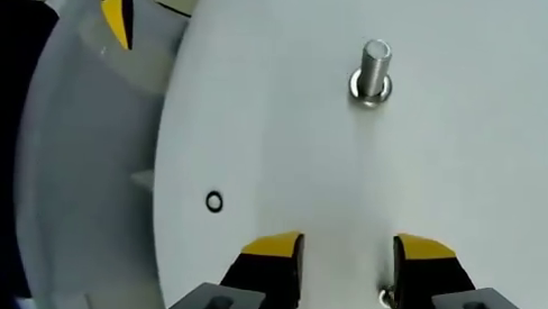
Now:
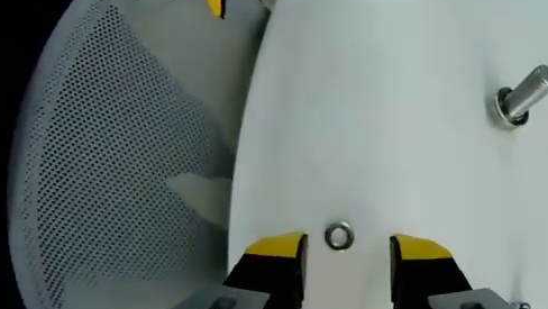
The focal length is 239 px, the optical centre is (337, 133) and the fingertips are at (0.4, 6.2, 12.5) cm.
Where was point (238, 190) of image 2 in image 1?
[161, 189]
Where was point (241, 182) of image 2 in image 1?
[166, 182]
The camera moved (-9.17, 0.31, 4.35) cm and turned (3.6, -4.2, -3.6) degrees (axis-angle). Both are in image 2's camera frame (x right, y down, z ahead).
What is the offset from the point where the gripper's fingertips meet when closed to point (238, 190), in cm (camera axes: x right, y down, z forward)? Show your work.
In image 1: (161, 189)
Lens distortion: too large to triangulate
Depth by eye ≈ 15.3 cm
Right of the camera ≈ -6.9 cm
Down from the camera ≈ 4.0 cm
From the fingertips = (right, down, depth) − fingertips = (-6.9, 4.0, 15.3) − (0.4, 6.2, 12.5) = (-7.3, -2.2, 2.8) cm
Is that point where the fingertips would close? no
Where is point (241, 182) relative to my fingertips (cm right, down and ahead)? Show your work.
In image 1: (166, 182)
Lens distortion: too large to triangulate
Depth by eye ≈ 15.5 cm
Right of the camera ≈ -6.7 cm
Down from the camera ≈ 3.4 cm
From the fingertips = (right, down, depth) − fingertips = (-6.7, 3.4, 15.5) − (0.4, 6.2, 12.5) = (-7.1, -2.8, 3.0) cm
Is that point where the fingertips would close? no
